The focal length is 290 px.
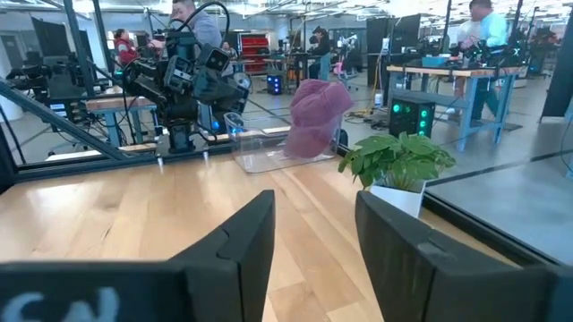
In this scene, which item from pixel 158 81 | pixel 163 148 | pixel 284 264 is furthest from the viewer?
pixel 163 148

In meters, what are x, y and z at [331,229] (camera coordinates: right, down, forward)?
(0.067, 0.100, 0.427)

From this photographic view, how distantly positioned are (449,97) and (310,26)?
2355 millimetres

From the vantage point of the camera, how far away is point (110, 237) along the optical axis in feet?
1.396

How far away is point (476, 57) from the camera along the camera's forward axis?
2671 mm

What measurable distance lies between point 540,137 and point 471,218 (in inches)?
157.85

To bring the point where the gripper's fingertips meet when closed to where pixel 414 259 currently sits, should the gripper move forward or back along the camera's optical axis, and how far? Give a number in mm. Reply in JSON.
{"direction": "back", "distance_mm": 43}

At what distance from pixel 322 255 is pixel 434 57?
10.034 feet

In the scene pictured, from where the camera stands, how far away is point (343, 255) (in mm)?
373

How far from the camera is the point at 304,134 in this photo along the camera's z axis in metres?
0.687

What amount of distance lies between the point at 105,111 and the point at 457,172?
9.212ft

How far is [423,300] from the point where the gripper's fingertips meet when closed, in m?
0.052

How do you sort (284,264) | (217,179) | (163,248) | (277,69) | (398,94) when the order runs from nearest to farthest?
(284,264) < (163,248) < (217,179) < (398,94) < (277,69)

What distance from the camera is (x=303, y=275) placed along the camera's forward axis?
0.342 meters

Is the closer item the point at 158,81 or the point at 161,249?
the point at 161,249

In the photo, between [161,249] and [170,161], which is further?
[170,161]

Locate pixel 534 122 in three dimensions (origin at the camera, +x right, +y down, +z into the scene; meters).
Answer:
(3.248, -0.495, 3.767)

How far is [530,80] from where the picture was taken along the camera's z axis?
3970 mm

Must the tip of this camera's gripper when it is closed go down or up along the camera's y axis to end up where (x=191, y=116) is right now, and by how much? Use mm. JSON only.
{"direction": "up", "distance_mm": 126}

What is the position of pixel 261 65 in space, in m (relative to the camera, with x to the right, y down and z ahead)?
(-0.366, -1.463, 4.485)

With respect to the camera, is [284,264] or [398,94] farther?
[398,94]

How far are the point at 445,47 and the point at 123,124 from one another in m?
3.140

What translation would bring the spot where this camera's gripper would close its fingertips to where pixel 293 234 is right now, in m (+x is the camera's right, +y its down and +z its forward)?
(0.000, 0.087, 0.310)

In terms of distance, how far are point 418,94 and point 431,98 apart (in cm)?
16.0

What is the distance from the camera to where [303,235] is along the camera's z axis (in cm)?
41.6

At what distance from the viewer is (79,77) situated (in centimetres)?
228.8

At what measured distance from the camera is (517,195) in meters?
2.167
